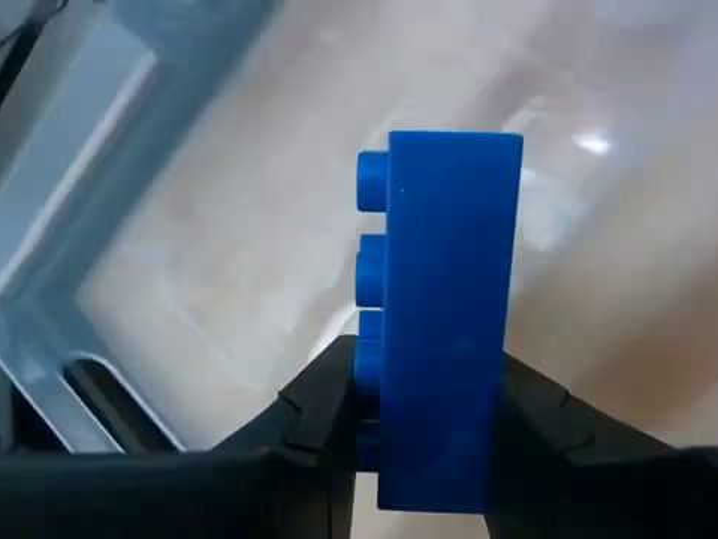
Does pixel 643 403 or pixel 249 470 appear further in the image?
pixel 643 403

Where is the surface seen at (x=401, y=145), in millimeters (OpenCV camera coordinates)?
(6, -18, 73)

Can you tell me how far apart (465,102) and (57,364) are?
22.4cm

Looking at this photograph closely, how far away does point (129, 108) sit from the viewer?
0.226 meters

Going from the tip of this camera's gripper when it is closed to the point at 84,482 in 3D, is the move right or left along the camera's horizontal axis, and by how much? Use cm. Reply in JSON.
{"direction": "left", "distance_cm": 3.1}

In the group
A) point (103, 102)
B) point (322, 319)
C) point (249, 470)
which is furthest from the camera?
point (103, 102)

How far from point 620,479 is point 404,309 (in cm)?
3.8

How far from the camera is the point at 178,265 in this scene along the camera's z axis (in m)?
0.227

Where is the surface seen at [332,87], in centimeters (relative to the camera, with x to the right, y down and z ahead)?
(-1.1, -7.6, 20.3)

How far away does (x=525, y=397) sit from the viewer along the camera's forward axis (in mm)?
74

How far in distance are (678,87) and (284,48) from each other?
0.153 m

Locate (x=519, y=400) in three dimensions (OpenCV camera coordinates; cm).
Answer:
(2.4, 2.0, 7.3)

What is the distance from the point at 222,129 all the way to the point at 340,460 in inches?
7.35

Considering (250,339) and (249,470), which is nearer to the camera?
(249,470)

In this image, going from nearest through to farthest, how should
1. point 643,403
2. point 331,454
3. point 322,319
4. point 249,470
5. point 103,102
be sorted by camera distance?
1. point 249,470
2. point 331,454
3. point 643,403
4. point 322,319
5. point 103,102

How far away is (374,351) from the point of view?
0.283 feet

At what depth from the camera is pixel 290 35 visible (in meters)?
0.209

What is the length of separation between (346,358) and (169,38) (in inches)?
7.81

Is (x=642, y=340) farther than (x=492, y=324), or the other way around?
(x=642, y=340)

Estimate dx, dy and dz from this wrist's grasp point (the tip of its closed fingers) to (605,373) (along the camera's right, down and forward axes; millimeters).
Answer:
(78, 17, 63)

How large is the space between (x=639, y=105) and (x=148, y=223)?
0.698 feet

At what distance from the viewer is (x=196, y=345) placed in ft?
0.738

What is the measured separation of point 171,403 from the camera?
0.230 m

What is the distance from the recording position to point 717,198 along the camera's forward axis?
16.2 centimetres

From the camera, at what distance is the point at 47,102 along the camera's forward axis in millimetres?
248

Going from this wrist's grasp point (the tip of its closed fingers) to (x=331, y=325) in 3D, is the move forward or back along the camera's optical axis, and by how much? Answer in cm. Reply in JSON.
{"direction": "forward", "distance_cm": 9.4}

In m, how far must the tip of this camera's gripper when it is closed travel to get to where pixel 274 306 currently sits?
0.114
